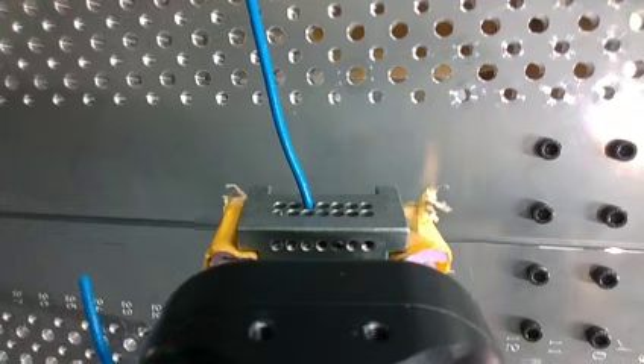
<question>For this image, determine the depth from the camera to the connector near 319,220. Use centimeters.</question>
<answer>That's 11.8 centimeters.</answer>
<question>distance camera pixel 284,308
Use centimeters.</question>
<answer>Maybe 7.7 centimeters.</answer>
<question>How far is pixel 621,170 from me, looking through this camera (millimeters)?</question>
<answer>Somewhere near 203 millimeters.</answer>
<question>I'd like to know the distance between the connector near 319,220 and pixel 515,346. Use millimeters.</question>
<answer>I'd say 165 millimeters.</answer>
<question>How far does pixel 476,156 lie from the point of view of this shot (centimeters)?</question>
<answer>21.6 centimeters or so.</answer>
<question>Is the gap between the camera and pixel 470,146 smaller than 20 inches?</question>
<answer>yep</answer>
